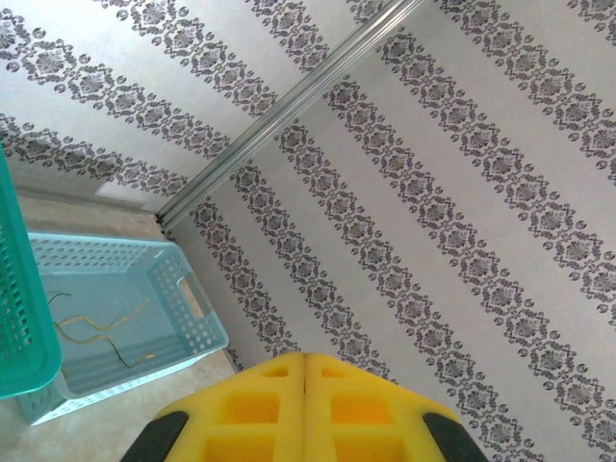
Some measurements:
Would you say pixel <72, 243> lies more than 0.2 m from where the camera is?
yes
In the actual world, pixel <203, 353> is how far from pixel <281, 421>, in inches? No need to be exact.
approximately 21 in
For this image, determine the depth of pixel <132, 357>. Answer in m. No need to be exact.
approximately 0.55 m
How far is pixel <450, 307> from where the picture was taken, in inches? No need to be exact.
approximately 26 in
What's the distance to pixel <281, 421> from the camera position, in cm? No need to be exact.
approximately 6 cm
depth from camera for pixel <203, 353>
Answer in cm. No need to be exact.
approximately 56 cm
